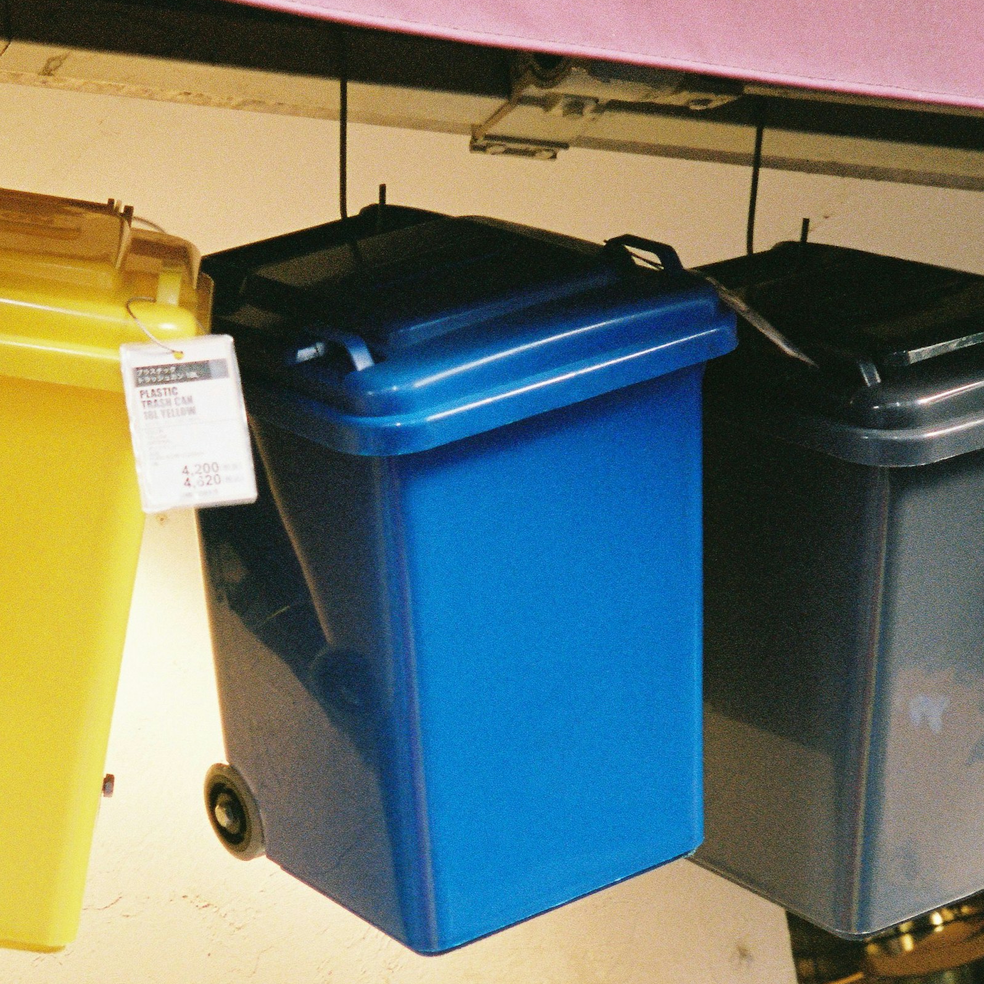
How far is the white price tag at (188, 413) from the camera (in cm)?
147.9
